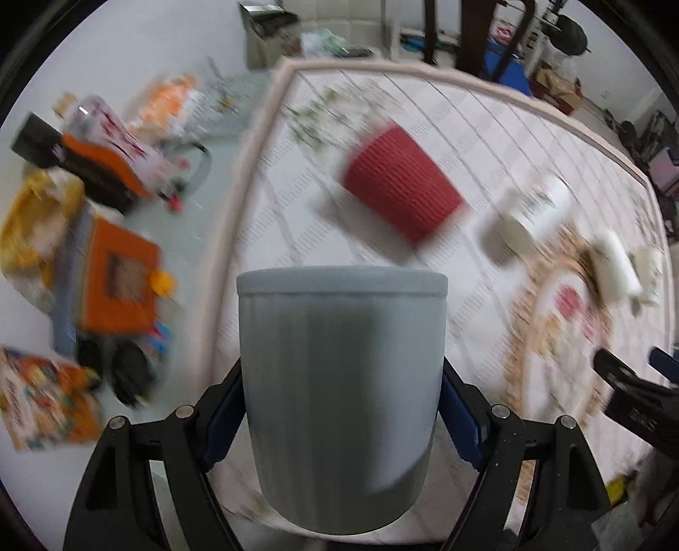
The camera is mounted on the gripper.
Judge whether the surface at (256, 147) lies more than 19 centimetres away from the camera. Yes
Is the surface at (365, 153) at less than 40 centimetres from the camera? Yes
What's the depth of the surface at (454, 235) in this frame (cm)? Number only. 26.4
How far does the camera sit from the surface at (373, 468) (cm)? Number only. 7.1
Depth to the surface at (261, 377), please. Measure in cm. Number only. 7.5
